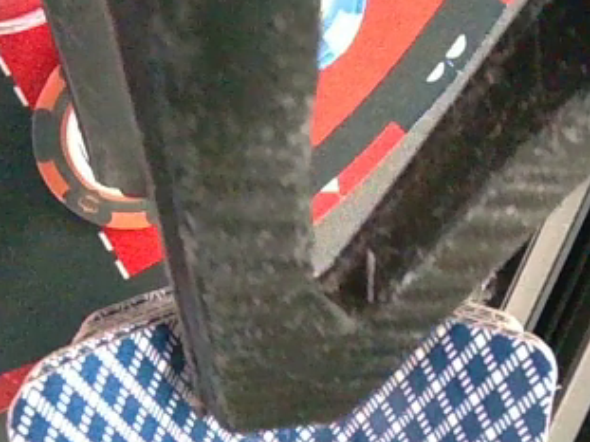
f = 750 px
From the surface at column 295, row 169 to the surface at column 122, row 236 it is one hundred thirty-two millimetres.
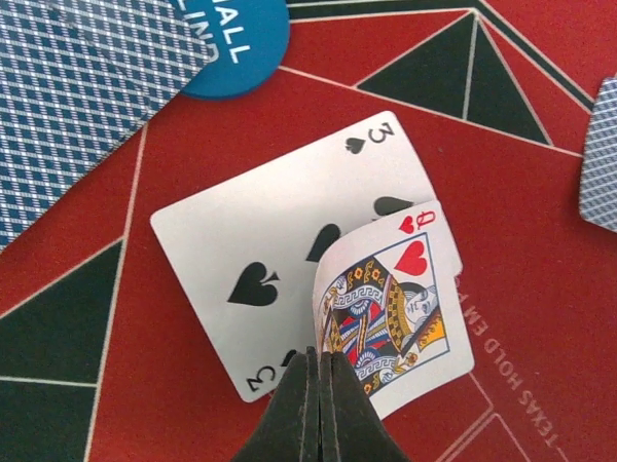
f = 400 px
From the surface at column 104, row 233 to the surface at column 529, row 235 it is one hundred forty-four millimetres.
